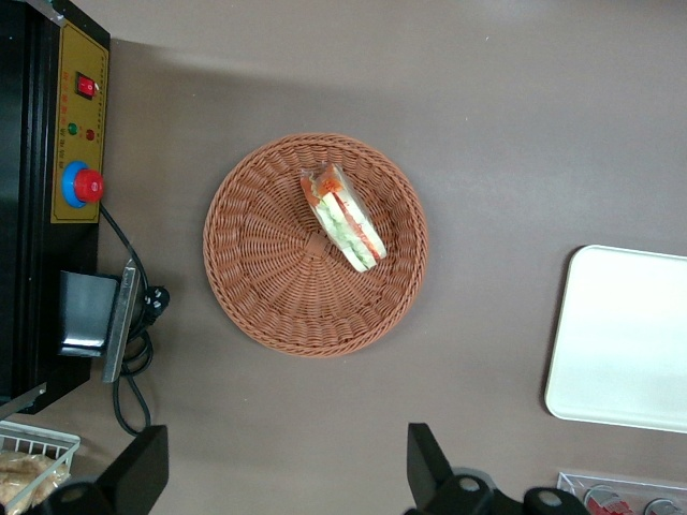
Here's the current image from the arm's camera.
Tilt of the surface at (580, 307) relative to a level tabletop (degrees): 0
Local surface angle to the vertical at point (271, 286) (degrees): 87
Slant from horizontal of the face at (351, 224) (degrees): 45
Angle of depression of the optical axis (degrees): 85
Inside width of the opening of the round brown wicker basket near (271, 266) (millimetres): 273
